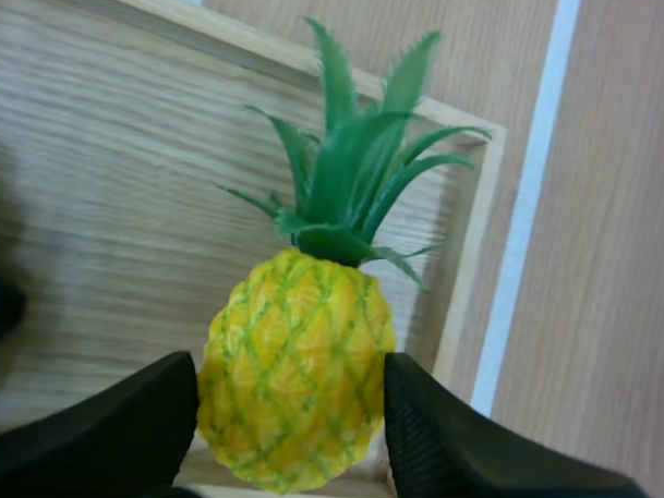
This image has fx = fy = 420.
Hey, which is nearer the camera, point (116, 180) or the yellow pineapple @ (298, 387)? the yellow pineapple @ (298, 387)
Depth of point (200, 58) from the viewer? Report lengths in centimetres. 15.0 cm
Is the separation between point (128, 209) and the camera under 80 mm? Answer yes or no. no
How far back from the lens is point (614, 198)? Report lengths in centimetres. 21.2 cm
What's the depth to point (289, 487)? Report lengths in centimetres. 11.4 cm
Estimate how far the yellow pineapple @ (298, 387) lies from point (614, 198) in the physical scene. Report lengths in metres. 0.195 m
